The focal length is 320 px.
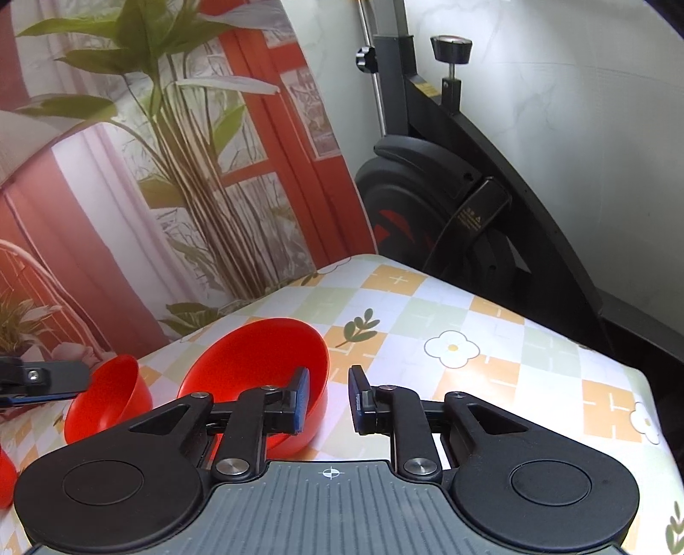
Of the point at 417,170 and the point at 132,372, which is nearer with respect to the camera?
the point at 132,372

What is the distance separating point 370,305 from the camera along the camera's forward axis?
30.1 centimetres

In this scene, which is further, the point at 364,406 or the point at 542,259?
the point at 542,259

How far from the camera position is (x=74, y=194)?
339mm

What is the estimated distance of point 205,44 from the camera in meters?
0.32

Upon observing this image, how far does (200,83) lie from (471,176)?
403mm

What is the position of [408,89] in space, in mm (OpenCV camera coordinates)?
(120, -317, 398)

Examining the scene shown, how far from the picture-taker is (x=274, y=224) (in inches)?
18.90

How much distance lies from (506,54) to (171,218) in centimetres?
70.2

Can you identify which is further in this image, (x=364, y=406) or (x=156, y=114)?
(x=156, y=114)

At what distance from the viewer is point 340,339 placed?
27.8 centimetres

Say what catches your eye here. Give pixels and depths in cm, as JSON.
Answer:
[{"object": "table", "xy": [505, 342], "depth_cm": 23.0}, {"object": "bike", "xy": [428, 188], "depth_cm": 47.9}]

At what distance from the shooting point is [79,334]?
445 millimetres

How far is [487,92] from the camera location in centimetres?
52.8

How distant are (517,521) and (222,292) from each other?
0.52 metres

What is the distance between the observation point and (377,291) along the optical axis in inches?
12.49

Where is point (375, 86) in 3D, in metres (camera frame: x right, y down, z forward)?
(0.127, -0.577, 0.727)

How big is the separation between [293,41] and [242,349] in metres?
0.44
